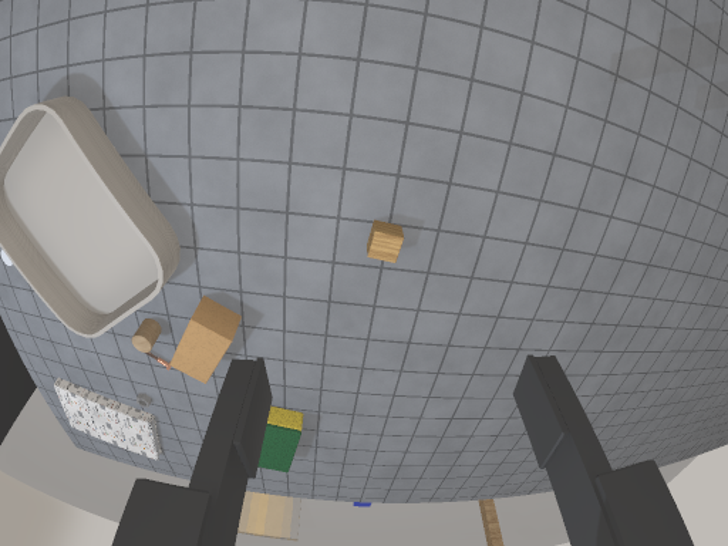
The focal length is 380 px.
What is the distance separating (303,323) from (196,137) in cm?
20.2

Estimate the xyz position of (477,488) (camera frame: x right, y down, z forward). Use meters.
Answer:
(0.205, 0.390, 0.582)

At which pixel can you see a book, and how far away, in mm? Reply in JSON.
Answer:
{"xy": [110, 420], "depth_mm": 450}

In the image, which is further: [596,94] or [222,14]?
[596,94]

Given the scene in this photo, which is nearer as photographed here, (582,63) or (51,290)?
(582,63)

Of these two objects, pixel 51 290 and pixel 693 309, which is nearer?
pixel 51 290

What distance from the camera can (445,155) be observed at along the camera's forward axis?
28.2 cm

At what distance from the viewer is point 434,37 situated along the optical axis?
0.233 meters

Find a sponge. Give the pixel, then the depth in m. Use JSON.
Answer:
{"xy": [280, 438], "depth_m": 0.420}

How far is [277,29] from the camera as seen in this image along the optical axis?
0.228m

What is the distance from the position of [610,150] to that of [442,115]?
0.161 meters

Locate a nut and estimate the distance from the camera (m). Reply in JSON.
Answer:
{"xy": [144, 400], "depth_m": 0.426}

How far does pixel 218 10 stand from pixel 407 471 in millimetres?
622

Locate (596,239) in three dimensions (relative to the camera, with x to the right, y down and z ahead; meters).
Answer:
(0.230, -0.033, 0.321)

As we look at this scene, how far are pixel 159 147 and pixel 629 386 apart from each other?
658mm

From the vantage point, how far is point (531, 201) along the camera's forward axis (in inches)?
11.87

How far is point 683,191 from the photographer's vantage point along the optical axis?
0.290 metres

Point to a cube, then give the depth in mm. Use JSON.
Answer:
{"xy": [384, 241], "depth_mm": 294}

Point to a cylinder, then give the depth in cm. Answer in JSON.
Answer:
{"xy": [147, 334], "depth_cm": 34.5}

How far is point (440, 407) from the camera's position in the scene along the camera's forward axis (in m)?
0.443

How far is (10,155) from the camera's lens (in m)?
0.240

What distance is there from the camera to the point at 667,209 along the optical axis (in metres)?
0.302

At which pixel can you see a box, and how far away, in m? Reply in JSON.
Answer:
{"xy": [205, 340], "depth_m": 0.328}
